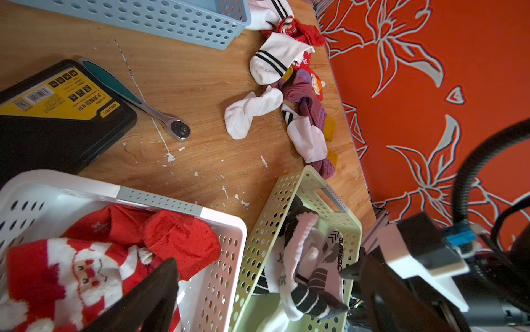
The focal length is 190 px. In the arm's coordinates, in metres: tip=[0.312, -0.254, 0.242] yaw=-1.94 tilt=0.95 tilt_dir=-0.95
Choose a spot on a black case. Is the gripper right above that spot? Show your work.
Black case: pixel (57, 121)
Going straight down, the gripper lands at: (187, 239)
Offset right in the picture ≈ -0.134 m
Offset up in the picture ≈ 0.114 m
Picture right, in the arm's axes = (cos(yaw), sin(yaw)) = (cos(-1.94), sin(-1.94)) = (-0.361, -0.933)
Picture up, in the arm's axes = (-sin(yaw), cos(yaw)) = (0.933, -0.361)
Move = offset right * picture right + offset up * picture up = -0.134 * (-0.361, -0.933) + 0.114 * (0.933, -0.361) = (0.155, 0.084) m
Target = tip + move = (0.312, -0.254) + (0.155, 0.084) = (0.467, -0.170) m
Length of the move = sqrt(0.155^2 + 0.084^2) = 0.176 m
Lined up (within 0.02 m)? 0.176 >= 0.02, so no
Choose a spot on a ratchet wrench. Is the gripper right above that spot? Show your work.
Ratchet wrench: pixel (146, 108)
Going straight down, the gripper lands at: (187, 239)
Offset right in the picture ≈ -0.060 m
Offset up in the picture ≈ 0.162 m
Picture right, in the arm's axes = (cos(yaw), sin(yaw)) = (cos(-1.94), sin(-1.94)) = (-0.361, -0.933)
Picture up, in the arm's axes = (-sin(yaw), cos(yaw)) = (0.933, -0.361)
Move = offset right * picture right + offset up * picture up = -0.060 * (-0.361, -0.933) + 0.162 * (0.933, -0.361) = (0.173, -0.003) m
Target = tip + move = (0.312, -0.254) + (0.173, -0.003) = (0.485, -0.257) m
Length of the move = sqrt(0.173^2 + (-0.003)^2) = 0.173 m
Lined up (within 0.02 m)? 0.173 >= 0.02, so no
